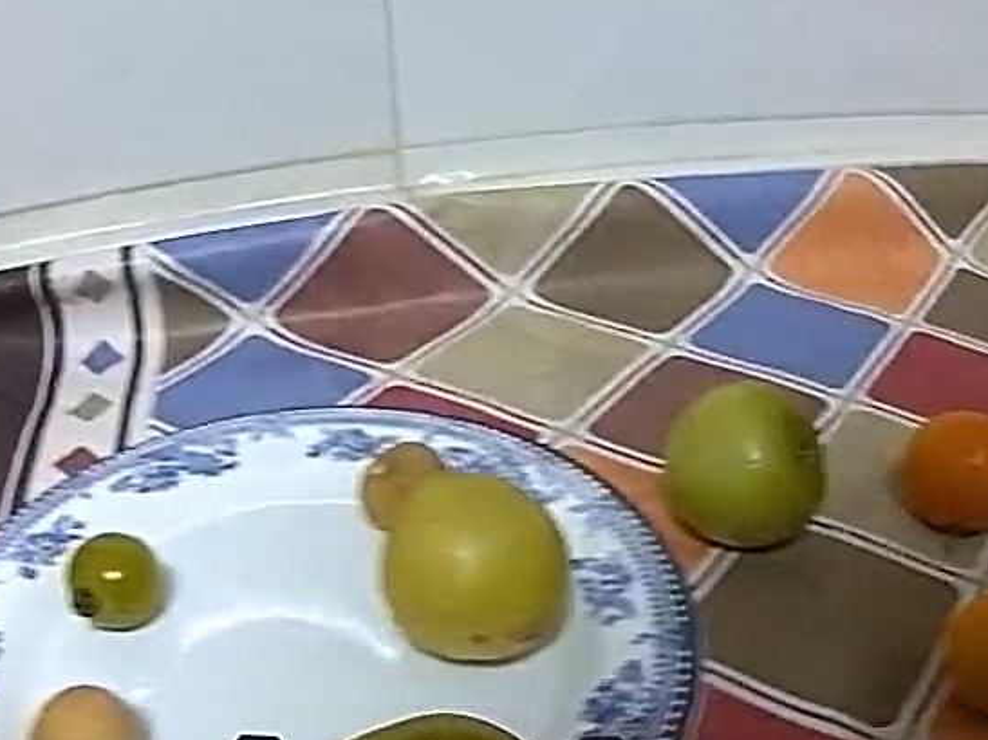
<question>If the small green tomato located at 116,580 got shoved toward the yellow-green fruit located at 477,565, would it move to the right from the camera's view?</question>
<answer>yes</answer>
<question>To check whether a tray fits between them, you run a ruler from the small green tomato located at 116,580 toward the yellow-green fruit located at 477,565. Which way in the picture does it point, right or left?</question>
<answer>right</answer>
<question>In a 1x2 grid whose cells are indexed by decreasing x, which cell contains the blue-and-white plate located at 8,580, column 0 or column 1?</question>
<answer>column 1</answer>
